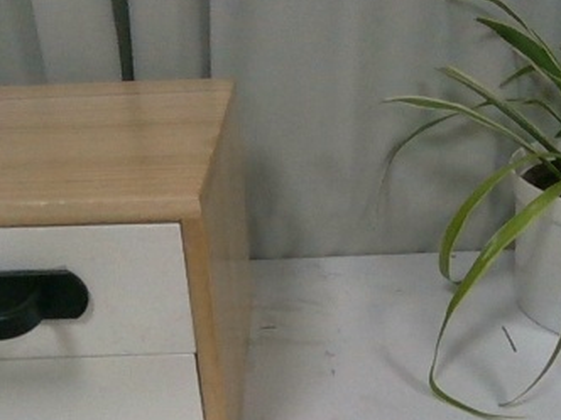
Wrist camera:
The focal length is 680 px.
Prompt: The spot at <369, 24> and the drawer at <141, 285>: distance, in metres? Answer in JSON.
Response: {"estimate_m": 0.356}

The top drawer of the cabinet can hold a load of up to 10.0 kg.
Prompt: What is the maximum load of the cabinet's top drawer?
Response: The top drawer can hold up to 10.0 kg.

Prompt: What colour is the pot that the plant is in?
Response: The plant pot is white.

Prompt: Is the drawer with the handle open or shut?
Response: The drawer with the handle is shut.

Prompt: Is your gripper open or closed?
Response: Can't tell, gripper not in view.

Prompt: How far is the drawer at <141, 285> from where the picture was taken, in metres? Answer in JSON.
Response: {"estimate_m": 0.348}

